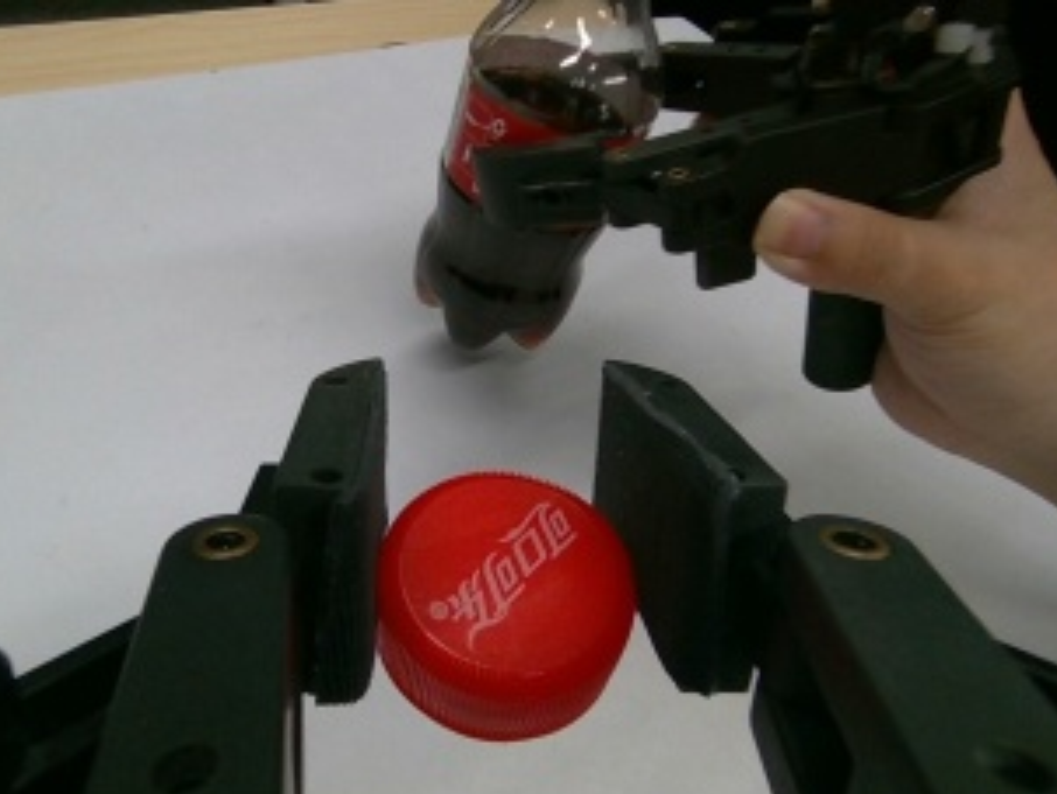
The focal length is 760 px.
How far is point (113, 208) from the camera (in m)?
0.341
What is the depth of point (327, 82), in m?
0.437
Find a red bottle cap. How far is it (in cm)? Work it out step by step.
Location: (505, 568)
Opposite edges: (507, 477), (507, 739)
Size in pixels = 739 − 477 = 262 px
Actual size ≈ 3.2 cm
Depth = focal length × actual size ÷ size in pixels = 760 × 3.2 ÷ 262 = 9.3 cm
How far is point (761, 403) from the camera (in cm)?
35.5
